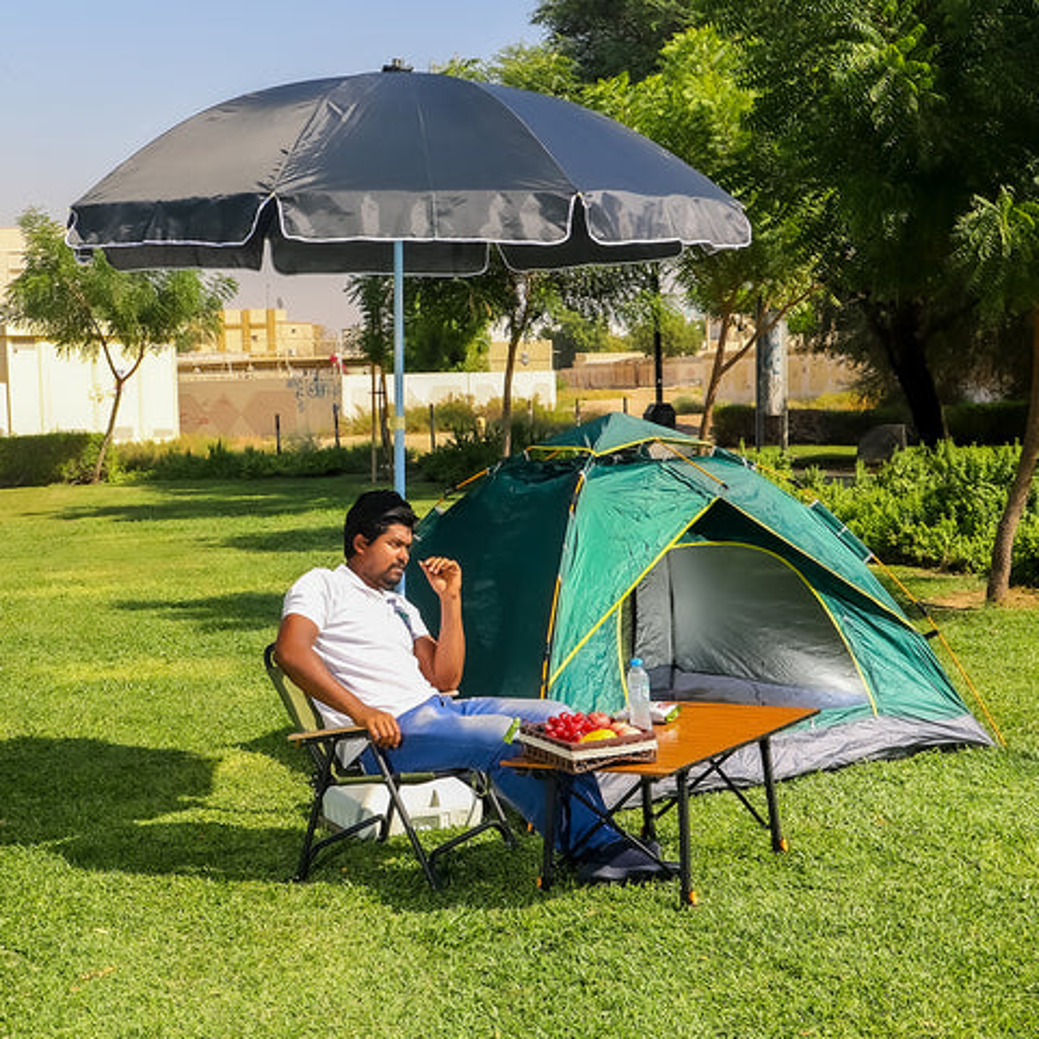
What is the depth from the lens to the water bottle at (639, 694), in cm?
516.0
